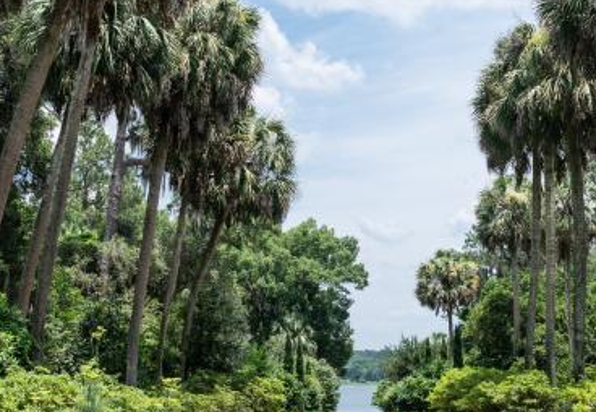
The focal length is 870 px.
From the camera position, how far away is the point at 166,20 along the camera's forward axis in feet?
53.2

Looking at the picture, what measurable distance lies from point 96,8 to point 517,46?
712 inches

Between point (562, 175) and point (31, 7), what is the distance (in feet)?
58.0

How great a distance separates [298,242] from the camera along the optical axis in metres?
64.4

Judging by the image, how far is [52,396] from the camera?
47.5 ft

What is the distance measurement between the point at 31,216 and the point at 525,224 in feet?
72.2

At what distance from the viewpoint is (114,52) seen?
22641mm

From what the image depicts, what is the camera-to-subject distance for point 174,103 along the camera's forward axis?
85.6ft

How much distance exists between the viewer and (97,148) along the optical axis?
56.0 meters

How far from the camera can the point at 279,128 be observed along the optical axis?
1446 inches

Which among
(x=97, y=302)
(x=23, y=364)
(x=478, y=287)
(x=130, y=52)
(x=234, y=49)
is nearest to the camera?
(x=23, y=364)

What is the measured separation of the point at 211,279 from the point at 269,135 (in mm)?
6778

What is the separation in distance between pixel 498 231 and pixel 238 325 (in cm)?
1312

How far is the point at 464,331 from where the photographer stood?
46588 millimetres

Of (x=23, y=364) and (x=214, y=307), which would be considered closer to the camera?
(x=23, y=364)

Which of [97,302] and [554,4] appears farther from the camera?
[97,302]

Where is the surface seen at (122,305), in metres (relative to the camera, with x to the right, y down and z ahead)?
(-6.72, 3.83, 33.79)

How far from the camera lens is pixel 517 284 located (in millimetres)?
36453

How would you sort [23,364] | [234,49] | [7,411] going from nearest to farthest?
[7,411]
[23,364]
[234,49]

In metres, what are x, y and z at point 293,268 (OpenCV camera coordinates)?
(-0.26, 4.29, 59.91)

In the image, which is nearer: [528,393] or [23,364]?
[23,364]

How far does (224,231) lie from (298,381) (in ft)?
46.8

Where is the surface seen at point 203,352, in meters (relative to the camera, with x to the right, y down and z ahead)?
(-3.96, 6.16, 36.73)
